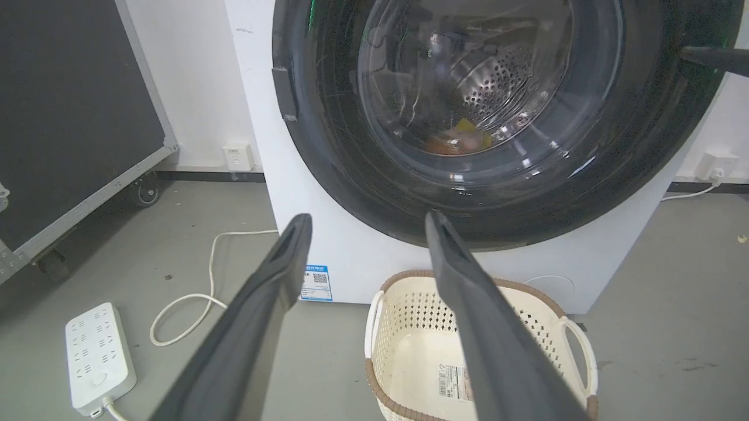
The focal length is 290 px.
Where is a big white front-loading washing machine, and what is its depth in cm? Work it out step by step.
Pixel: (500, 111)
Opposite edges: (260, 156), (684, 156)
Span in the image = 684 - 260 = 424 px
Real span ≈ 60.4 cm
Distance from the camera = focal length × real span / span in the image = 290 × 60.4 / 424 = 41.3 cm
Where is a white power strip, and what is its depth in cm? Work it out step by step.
Pixel: (100, 363)
Opposite edges: (68, 369), (129, 352)
Span in the image = √((129 - 68)² + (369 - 352)²) = 63 px
Real span ≈ 11.4 cm
Distance from the camera = focal length × real span / span in the image = 290 × 11.4 / 63 = 52.5 cm
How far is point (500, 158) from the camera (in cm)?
43.3
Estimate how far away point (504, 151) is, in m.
0.429
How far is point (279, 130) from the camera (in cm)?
40.3
